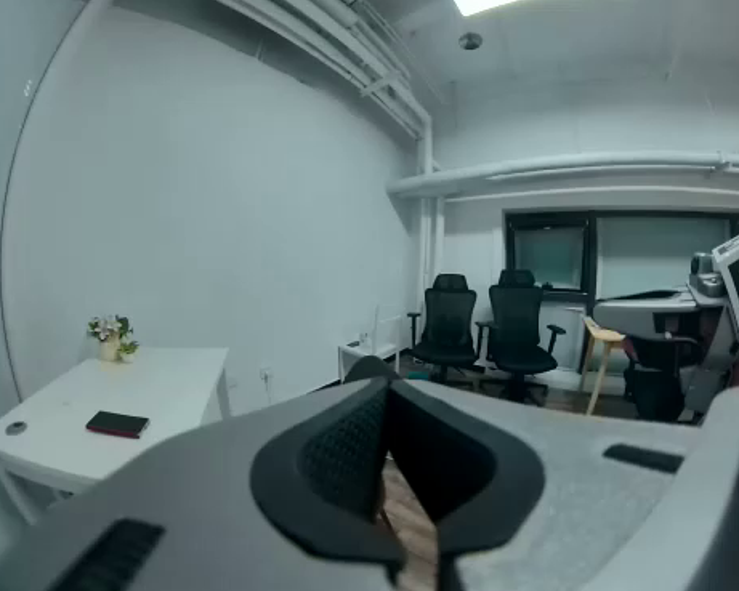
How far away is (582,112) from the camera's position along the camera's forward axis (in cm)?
148.2

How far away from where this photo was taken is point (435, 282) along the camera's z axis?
2.43 m

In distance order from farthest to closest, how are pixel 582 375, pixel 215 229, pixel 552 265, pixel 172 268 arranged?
pixel 552 265 → pixel 582 375 → pixel 215 229 → pixel 172 268

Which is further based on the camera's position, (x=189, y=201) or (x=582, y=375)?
(x=582, y=375)

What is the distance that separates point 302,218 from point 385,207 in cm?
112.2

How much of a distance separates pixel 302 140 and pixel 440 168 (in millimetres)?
1519

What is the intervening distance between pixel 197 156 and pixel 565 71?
344.7 centimetres

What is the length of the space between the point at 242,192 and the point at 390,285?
1807mm

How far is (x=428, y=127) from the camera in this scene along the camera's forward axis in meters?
2.17

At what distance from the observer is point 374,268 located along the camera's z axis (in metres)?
2.50

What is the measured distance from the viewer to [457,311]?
7.488 ft

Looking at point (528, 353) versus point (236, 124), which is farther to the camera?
point (528, 353)

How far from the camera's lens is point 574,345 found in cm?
209.7

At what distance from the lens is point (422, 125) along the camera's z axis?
91.82 inches

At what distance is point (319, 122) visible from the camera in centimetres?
175.4

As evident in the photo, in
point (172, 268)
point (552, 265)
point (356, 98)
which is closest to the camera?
point (172, 268)

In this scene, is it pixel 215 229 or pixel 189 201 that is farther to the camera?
pixel 215 229

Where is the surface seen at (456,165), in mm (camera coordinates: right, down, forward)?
(956, -1435, 2331)

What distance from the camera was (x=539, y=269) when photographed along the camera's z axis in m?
2.39

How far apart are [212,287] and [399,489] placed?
1.56 metres

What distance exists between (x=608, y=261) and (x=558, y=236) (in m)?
0.62

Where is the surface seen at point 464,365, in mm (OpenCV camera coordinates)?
(709, 549, 1739)

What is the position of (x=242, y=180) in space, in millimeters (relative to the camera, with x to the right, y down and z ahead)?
(-848, -739, 1390)
